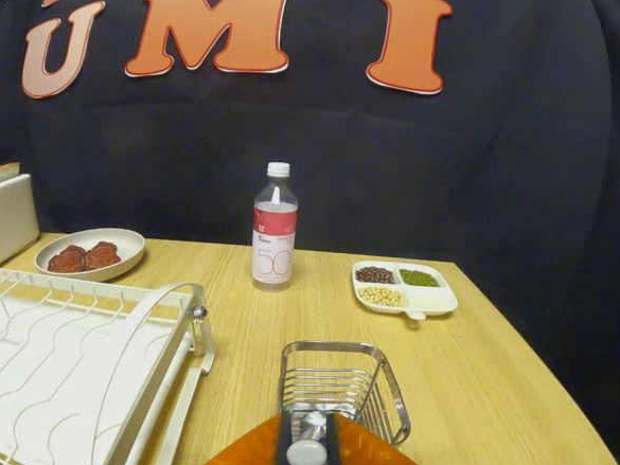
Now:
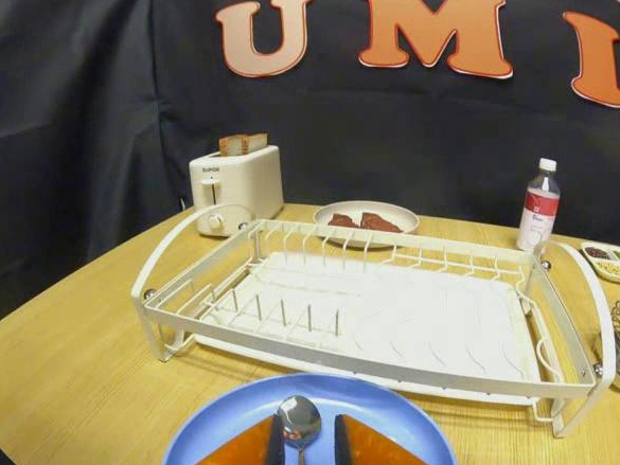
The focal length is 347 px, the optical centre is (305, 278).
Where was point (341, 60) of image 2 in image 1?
[113, 72]
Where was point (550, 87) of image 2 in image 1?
[339, 77]
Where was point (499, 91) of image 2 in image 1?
[277, 88]
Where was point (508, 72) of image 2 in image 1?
[282, 65]
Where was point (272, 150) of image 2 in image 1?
[18, 181]
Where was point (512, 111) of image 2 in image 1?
[289, 110]
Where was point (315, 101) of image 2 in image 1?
[82, 119]
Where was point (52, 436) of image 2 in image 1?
out of view
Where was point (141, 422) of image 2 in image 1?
out of view
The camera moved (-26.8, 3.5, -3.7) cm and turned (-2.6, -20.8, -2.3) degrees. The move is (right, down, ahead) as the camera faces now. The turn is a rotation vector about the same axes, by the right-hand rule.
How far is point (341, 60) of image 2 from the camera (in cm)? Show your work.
In image 1: (113, 72)
Lens distortion: too large to triangulate
Depth by eye ≈ 64.8 cm
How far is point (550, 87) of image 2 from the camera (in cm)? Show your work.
In image 1: (339, 77)
Lens distortion: too large to triangulate
Depth by eye ≈ 49.7 cm
